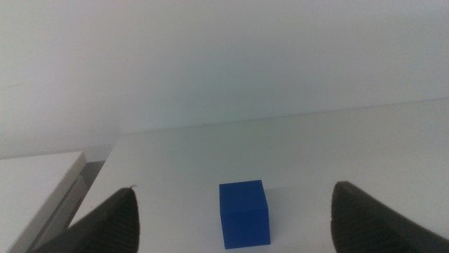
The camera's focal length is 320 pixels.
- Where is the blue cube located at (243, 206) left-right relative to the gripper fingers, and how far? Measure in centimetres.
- right: 1.5 centimetres
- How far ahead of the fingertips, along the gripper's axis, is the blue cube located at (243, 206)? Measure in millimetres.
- 170 millimetres
